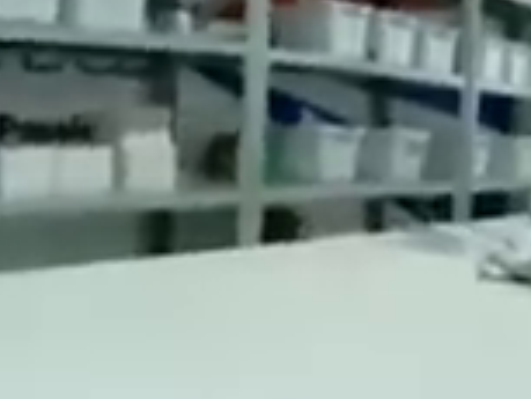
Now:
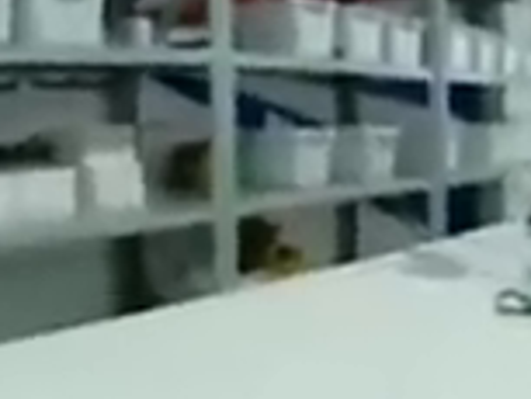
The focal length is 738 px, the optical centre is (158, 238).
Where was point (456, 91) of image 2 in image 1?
[487, 101]
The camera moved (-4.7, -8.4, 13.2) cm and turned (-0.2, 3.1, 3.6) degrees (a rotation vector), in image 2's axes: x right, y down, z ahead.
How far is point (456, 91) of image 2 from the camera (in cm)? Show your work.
Match in image 1: (487, 101)
Lens distortion: too large to triangulate
Depth by eye: about 440.7 cm
